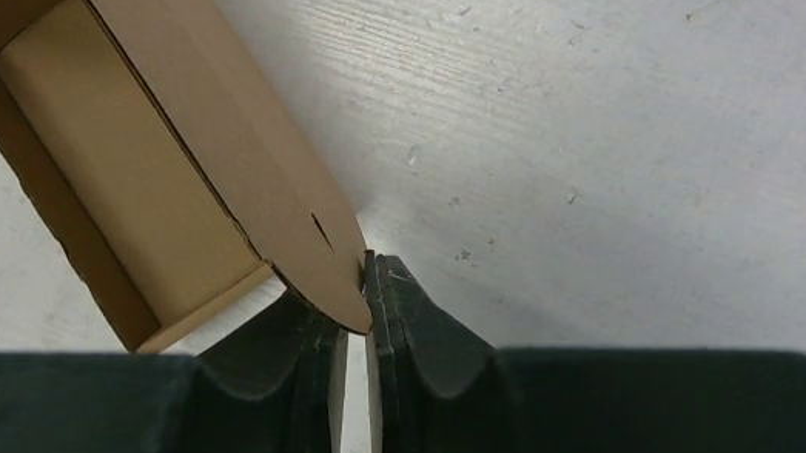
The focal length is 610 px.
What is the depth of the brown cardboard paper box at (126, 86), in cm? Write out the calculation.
Real size ≈ 8.9 cm
Edges: (9, 163), (224, 22)
Size in pixels = √((224 - 9)² + (163 - 22)²) = 257 px
Distance = focal length · real size / size in pixels = 610 · 8.9 / 257 = 21.1 cm
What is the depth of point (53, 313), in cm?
23.3
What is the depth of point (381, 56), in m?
0.209
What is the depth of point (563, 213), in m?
0.200
